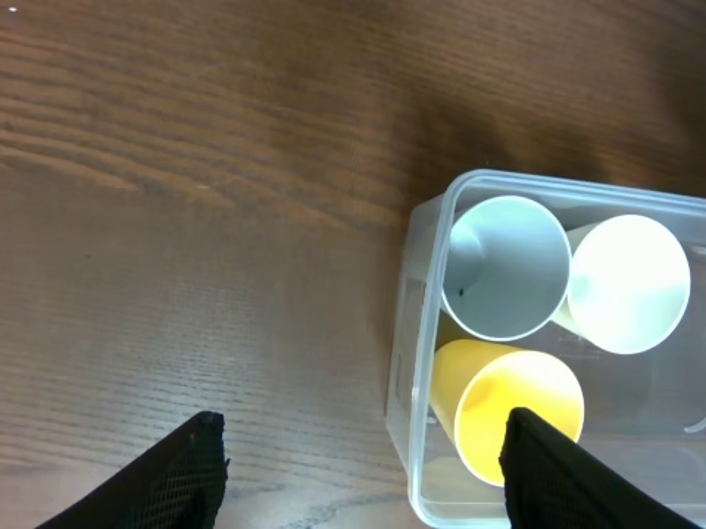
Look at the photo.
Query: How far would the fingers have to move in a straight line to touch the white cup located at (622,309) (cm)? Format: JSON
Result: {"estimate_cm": 24.0}
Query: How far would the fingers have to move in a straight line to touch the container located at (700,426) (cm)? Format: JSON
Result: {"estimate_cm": 42.6}
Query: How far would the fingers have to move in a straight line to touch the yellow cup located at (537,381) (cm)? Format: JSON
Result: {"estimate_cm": 21.4}
